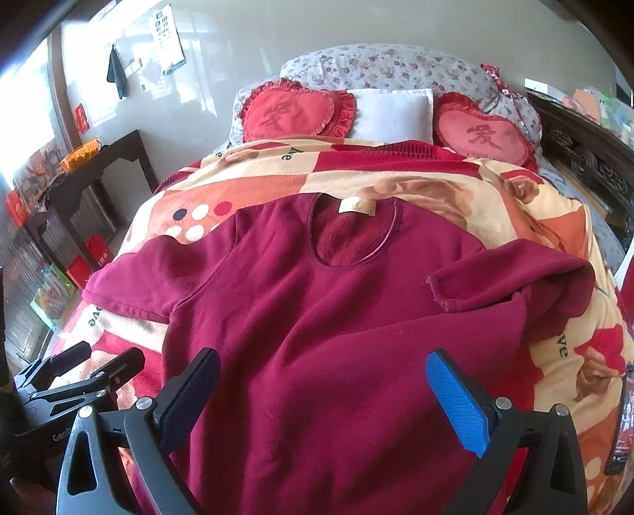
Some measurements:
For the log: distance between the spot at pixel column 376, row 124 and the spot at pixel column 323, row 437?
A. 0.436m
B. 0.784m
B
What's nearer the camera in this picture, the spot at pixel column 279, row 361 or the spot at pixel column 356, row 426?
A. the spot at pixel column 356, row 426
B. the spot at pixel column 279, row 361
A
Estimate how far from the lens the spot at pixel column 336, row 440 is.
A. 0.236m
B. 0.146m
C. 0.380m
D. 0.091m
B
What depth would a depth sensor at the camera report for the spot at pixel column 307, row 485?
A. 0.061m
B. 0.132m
B
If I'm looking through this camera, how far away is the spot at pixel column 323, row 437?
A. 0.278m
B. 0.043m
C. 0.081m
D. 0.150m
D
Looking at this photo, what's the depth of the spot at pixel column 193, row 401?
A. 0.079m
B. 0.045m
A
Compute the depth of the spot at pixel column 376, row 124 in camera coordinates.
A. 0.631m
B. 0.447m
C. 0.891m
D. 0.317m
A
